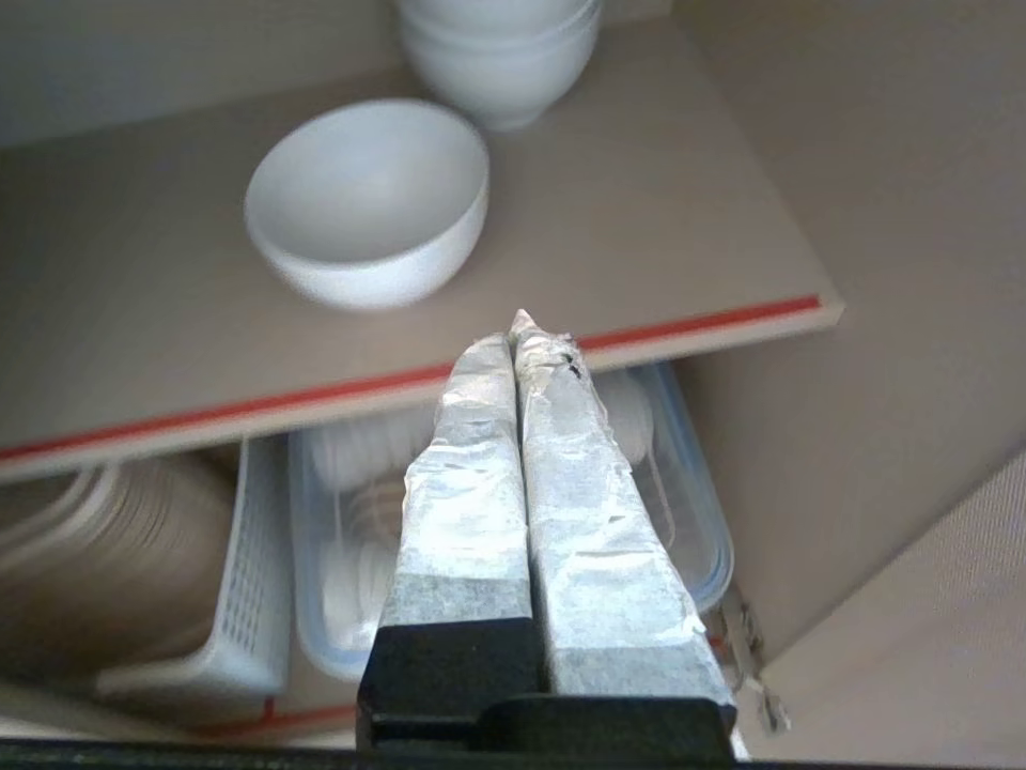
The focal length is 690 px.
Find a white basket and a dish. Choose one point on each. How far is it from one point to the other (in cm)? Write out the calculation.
White basket: pixel (242, 600), depth ~ 56.5 cm
Dish: pixel (370, 204), depth ~ 37.1 cm
Difference across the image ~ 30.3 cm
Depth difference = 56.5 - 37.1 = 19.4 cm
Straight-line distance = sqrt(difference across the image**2 + depth difference**2) = sqrt(30.3**2 + 19.4**2) = 36.0 cm
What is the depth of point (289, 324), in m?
0.366
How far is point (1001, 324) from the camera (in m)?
0.225
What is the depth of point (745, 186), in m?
0.368
